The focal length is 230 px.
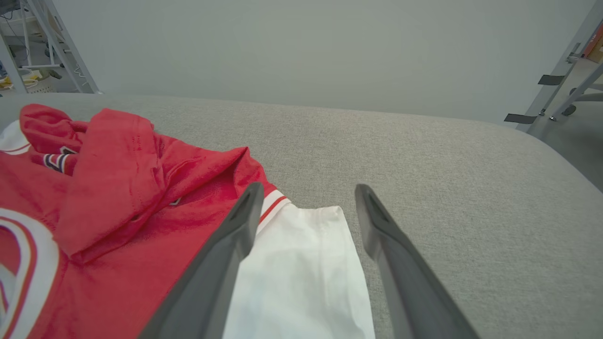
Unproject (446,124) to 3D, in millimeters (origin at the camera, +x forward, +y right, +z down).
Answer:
(345, 221, -68)

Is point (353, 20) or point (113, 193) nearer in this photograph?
point (113, 193)

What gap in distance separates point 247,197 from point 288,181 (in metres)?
0.131

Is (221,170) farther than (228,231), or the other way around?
(221,170)

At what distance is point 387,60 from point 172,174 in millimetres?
481

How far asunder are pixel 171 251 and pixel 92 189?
76mm

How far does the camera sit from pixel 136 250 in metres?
0.158

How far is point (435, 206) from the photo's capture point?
207mm

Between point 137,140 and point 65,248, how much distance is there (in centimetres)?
10.4

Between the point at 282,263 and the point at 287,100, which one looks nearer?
the point at 282,263

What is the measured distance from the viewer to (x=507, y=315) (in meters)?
0.141

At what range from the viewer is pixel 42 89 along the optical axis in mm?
1085

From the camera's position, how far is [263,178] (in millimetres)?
213

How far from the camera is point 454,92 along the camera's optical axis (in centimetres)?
50.5

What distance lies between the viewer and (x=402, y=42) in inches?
18.14

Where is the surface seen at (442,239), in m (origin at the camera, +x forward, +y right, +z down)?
(0.182, 0.113, 0.056)

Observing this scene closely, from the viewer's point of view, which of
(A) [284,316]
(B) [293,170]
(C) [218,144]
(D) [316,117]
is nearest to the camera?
(A) [284,316]

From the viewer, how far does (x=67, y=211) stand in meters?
0.154

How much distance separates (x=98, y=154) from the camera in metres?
0.189

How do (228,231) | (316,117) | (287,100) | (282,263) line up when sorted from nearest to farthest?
(228,231), (282,263), (316,117), (287,100)

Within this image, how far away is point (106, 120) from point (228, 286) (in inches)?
9.30

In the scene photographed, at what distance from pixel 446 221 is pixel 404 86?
41.1 centimetres

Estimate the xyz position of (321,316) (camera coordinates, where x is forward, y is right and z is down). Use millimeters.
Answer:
(140, 13, 90)
